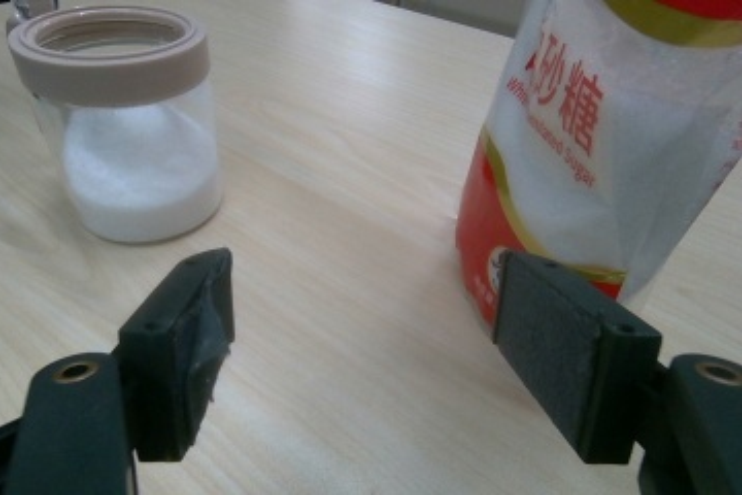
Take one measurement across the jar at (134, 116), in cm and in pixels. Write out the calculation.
True size ≈ 7.6 cm
Opposite edges: (39, 125), (214, 109)
Size in the image = √((214 - 39)² + (125 - 109)²) = 176 px
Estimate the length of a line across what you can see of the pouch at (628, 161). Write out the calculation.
True size ≈ 8.5 cm
Opposite edges: (473, 161), (736, 161)
Size in the image = 736 - 473 = 263 px
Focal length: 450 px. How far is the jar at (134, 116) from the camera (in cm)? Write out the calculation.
Distance from the camera = focal length × true size / size in the image = 450 × 7.6 / 176 = 19.4 cm
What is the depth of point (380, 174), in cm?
28.7
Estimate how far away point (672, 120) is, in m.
0.107
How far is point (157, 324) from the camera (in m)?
0.068
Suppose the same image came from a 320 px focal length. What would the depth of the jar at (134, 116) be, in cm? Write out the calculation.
Distance from the camera = focal length × true size / size in the image = 320 × 7.6 / 176 = 13.8 cm
